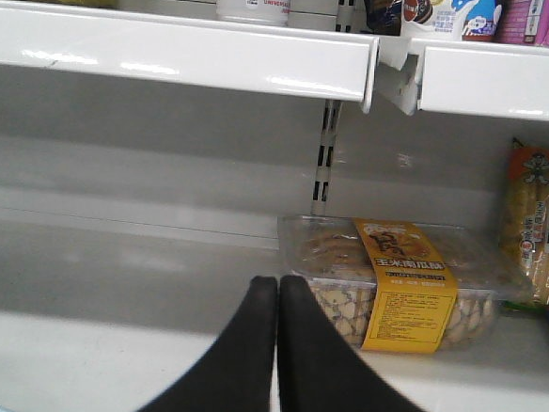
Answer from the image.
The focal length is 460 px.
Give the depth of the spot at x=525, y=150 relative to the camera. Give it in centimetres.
55.0

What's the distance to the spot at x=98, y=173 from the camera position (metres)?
0.641

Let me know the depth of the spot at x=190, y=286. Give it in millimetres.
557

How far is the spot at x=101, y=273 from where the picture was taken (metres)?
0.571

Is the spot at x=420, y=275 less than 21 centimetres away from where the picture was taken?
No

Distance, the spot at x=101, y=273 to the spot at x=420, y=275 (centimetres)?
37.2

